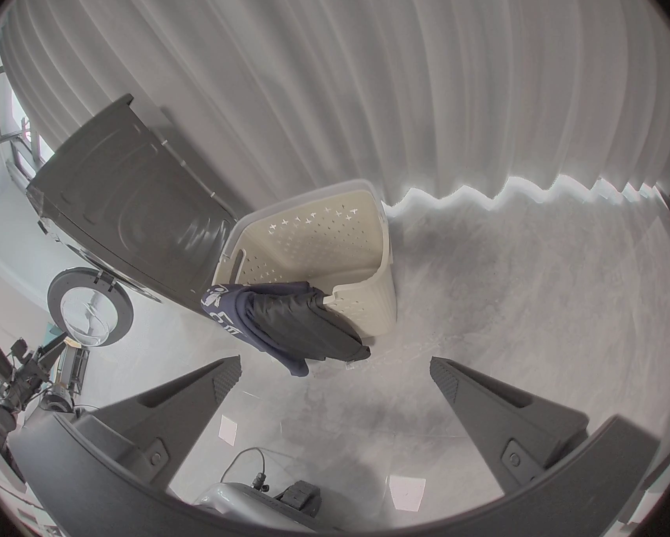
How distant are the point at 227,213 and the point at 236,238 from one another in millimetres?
307

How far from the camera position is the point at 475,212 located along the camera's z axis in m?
0.649

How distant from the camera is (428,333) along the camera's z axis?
1.731 feet

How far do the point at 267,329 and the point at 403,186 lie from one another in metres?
0.657

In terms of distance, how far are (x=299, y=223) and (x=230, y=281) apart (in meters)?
0.228

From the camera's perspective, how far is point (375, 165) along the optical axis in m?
0.629

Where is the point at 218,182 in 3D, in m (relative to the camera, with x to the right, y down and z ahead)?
(-0.472, -0.341, 0.709)

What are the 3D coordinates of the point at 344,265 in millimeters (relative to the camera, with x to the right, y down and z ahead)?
(32, -11, 690)

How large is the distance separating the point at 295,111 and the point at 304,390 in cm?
84.0

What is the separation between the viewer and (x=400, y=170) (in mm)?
637

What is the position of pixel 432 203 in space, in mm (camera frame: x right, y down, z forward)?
(389, -256, 742)

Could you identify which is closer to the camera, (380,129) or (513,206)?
(380,129)

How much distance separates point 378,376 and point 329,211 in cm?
45.6

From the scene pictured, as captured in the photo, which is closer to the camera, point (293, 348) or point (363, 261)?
point (293, 348)

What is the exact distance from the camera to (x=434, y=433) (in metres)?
0.395

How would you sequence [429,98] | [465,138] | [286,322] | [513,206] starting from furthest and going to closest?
[513,206] > [465,138] > [429,98] > [286,322]

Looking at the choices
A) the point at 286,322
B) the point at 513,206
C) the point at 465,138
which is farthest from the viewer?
the point at 513,206

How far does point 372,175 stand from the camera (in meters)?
0.681

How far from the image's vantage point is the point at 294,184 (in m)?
0.796

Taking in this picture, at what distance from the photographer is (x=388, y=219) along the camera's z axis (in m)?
0.786

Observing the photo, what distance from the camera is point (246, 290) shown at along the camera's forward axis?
1.249 ft

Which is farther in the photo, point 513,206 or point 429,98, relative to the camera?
point 513,206

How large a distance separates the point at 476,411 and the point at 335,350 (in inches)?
14.85
